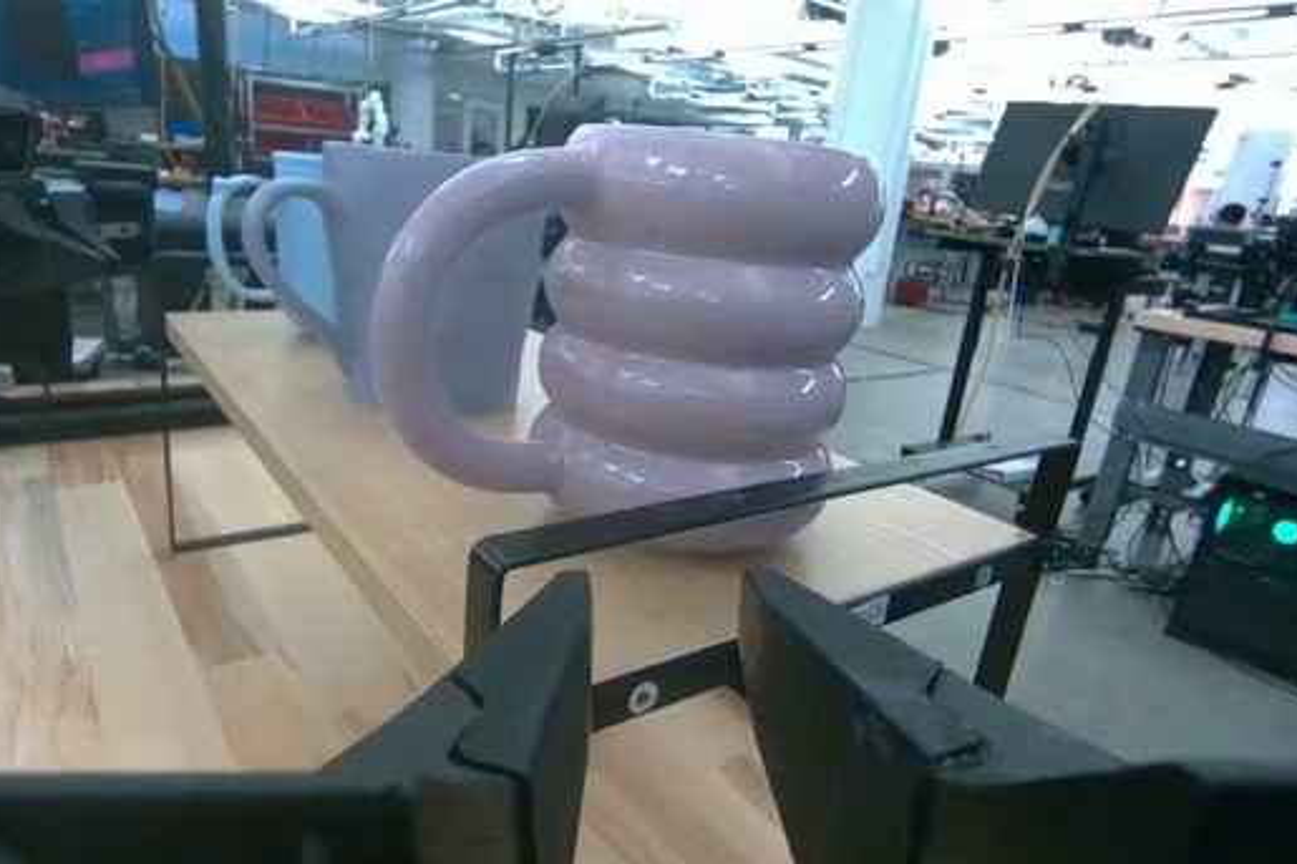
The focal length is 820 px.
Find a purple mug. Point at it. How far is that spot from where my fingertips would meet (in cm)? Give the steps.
Where the fingertips would meet: at (666, 598), depth ≈ 10.9 cm
Purple mug: at (703, 290), depth ≈ 19.5 cm
Forward = object depth − fingertip depth = 19.5 − 10.9 = 8.6 cm
Right of the fingertips ≈ 1.7 cm
Down from the fingertips ≈ -5.8 cm
Total distance = √(forward² + right² + down²) = √(8.6² + 1.7² + (-5.8)²) = 10.5 cm
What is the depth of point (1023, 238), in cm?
257.1
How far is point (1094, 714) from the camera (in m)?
1.997
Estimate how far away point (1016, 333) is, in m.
4.762
